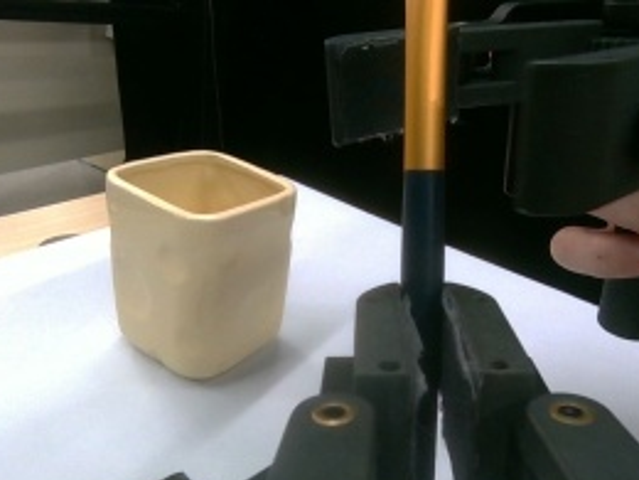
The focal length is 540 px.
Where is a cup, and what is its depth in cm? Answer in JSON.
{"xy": [185, 294], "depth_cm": 28.2}
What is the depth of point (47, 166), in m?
1.523
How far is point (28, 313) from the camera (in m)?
0.344
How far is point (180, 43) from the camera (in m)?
1.207
